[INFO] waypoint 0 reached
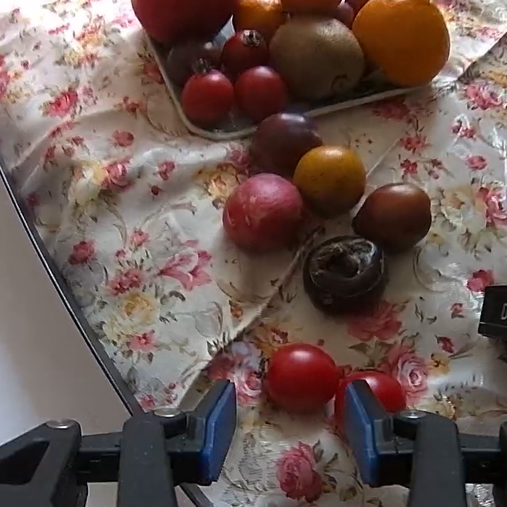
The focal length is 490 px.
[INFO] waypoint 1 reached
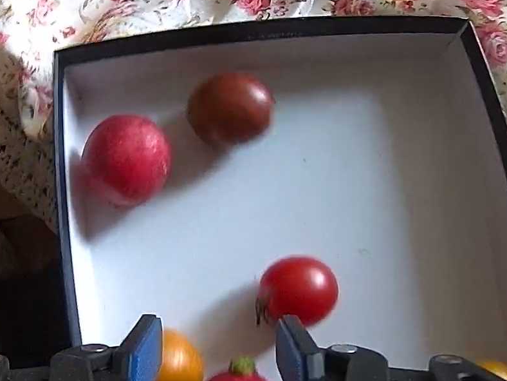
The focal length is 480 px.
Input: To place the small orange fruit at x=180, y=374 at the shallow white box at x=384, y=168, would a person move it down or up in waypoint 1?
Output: up
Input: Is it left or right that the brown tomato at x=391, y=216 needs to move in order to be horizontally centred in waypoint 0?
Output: left
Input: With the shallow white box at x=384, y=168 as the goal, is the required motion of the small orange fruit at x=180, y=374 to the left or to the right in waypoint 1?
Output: right
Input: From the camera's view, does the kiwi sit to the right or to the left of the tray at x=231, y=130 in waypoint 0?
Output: right
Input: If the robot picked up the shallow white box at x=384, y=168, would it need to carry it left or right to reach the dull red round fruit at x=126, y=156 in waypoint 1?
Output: left
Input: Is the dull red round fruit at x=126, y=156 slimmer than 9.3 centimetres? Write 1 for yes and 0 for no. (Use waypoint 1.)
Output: 1
